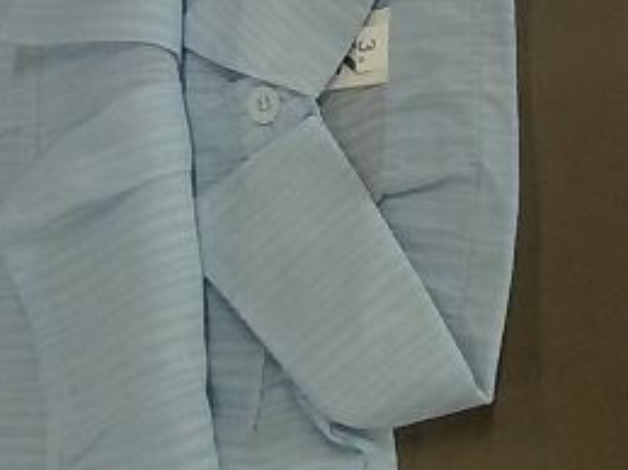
The distance between the camera and the point at [420, 211] comes out to 338 millimetres.
Between the point at [54, 88] and the point at [512, 37], the greater distance from the camera belongs to the point at [54, 88].
The camera sees the point at [146, 468] at a depth of 361 millimetres.
The point at [578, 311] lies at roughly 318 millimetres from the camera.
In this image, the depth of the point at [488, 115] is roughly 333 millimetres.
The distance from the camera to the point at [568, 301] is 319 millimetres.
The point at [420, 211] and the point at [146, 468] are 118 millimetres apart.
